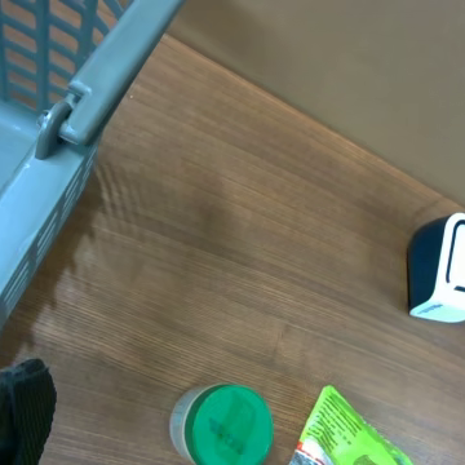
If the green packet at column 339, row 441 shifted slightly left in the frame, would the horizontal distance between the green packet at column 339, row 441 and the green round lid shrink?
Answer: yes
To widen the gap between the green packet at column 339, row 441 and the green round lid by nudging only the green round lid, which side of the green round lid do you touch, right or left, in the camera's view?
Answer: right
